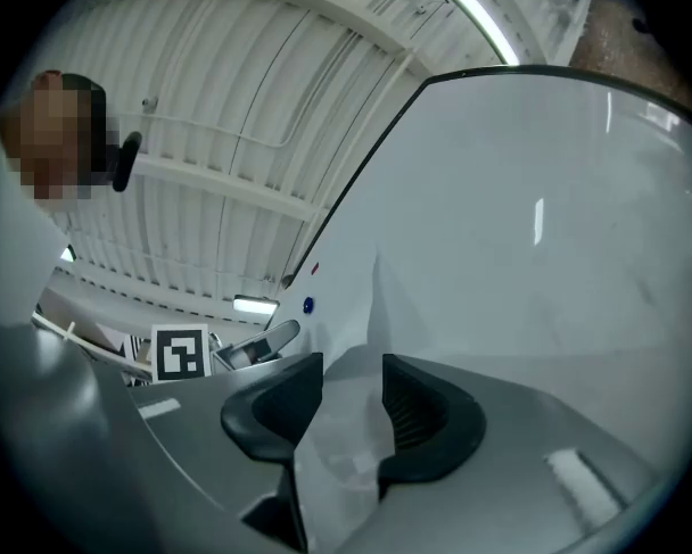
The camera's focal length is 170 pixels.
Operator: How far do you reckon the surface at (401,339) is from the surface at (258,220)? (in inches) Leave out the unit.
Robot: 65.8
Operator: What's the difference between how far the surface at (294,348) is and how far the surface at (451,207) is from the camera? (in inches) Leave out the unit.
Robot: 7.5
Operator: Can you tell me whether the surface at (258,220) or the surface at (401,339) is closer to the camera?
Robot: surface at (401,339)
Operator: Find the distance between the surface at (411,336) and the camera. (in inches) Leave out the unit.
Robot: 5.0
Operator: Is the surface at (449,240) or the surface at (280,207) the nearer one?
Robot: surface at (449,240)
